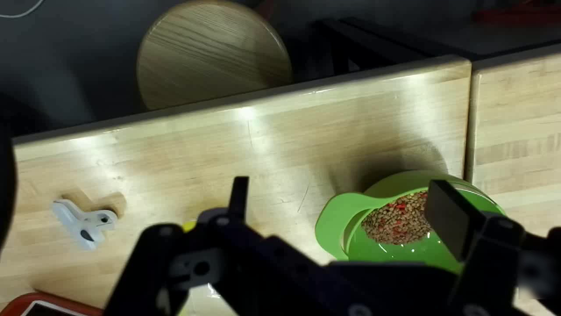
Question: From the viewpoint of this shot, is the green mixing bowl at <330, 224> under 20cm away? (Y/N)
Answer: N

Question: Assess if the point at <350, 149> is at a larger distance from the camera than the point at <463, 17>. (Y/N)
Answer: N

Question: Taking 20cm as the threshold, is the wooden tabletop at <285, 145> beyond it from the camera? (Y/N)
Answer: Y

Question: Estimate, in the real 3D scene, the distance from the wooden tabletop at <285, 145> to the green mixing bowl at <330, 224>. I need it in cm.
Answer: Roughly 11.4cm

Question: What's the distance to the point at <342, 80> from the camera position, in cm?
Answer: Roughly 38.2cm

